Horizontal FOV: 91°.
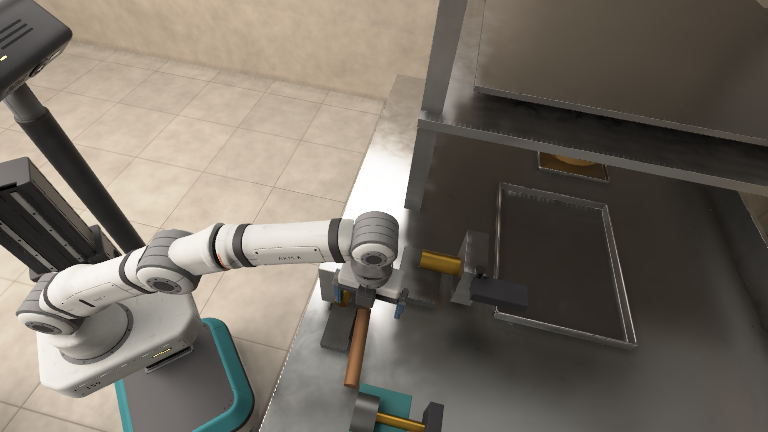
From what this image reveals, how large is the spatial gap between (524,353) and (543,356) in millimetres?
53

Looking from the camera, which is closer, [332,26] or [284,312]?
[284,312]

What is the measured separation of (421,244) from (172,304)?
751 mm

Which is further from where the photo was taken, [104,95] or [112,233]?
[104,95]

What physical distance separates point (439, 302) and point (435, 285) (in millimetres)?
52

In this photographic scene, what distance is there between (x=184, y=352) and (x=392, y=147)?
1188mm

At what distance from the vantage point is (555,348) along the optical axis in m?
1.062

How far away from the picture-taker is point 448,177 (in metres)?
1.469

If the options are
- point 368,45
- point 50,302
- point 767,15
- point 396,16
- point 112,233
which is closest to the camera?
point 50,302

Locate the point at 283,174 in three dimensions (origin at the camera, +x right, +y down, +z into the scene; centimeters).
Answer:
(-69.2, -28.6, 259.4)

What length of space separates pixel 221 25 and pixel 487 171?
8.761 feet

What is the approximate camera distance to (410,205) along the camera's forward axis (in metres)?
1.334

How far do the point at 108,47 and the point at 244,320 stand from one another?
3.143m

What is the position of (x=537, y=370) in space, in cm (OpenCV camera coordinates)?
(41.5, 41.8, 101.9)

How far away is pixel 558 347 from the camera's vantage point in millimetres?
1065

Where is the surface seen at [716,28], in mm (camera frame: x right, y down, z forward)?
(1234, -696, 1399)

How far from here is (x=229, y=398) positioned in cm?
144.5

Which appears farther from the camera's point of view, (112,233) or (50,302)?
(112,233)

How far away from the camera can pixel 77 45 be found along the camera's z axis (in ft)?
11.281

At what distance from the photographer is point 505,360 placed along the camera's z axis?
103.0cm

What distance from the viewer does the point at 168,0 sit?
2973 millimetres

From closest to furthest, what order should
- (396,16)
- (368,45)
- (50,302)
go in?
1. (50,302)
2. (396,16)
3. (368,45)

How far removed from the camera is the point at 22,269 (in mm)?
2011
